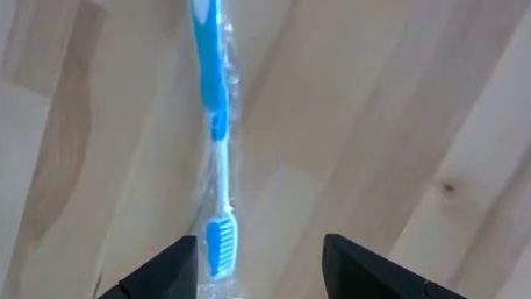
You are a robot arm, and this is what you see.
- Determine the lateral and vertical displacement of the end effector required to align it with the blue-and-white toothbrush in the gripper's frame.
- left 0.9 in, up 2.9 in
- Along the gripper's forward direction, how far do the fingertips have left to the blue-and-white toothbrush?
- approx. 3.0 in
